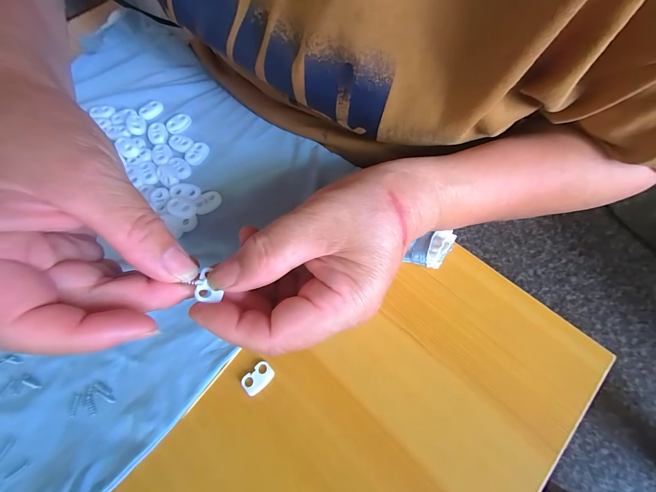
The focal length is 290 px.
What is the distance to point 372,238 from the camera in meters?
0.13

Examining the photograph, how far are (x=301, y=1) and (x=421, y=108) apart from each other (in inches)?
3.16

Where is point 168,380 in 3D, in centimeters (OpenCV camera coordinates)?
(-9.4, 8.0, 17.1)

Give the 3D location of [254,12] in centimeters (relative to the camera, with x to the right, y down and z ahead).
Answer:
(-4.2, -13.3, 16.5)

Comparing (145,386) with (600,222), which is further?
(600,222)

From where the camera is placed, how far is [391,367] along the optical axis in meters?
0.17

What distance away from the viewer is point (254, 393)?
0.17 metres

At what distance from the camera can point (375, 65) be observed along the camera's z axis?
144 mm

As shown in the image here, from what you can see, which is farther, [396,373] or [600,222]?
[600,222]

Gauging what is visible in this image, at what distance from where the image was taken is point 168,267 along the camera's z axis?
12.7 cm

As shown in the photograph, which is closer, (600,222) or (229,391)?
(229,391)

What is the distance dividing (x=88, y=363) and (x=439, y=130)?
25.3cm

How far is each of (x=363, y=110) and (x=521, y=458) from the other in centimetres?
20.4

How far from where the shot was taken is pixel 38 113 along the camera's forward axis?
0.365 ft

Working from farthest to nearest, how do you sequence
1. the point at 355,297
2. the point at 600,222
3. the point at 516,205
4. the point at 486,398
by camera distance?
1. the point at 600,222
2. the point at 516,205
3. the point at 486,398
4. the point at 355,297

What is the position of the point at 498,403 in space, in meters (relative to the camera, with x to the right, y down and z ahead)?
(0.094, 0.087, 0.159)

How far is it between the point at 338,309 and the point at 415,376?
81 millimetres

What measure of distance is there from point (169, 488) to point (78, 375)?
3.45 inches

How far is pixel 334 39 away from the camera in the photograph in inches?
5.47

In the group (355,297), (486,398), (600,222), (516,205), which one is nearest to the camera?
(355,297)

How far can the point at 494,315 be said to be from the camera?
0.589ft

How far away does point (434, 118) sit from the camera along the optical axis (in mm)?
157

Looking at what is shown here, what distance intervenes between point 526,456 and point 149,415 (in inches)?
7.98
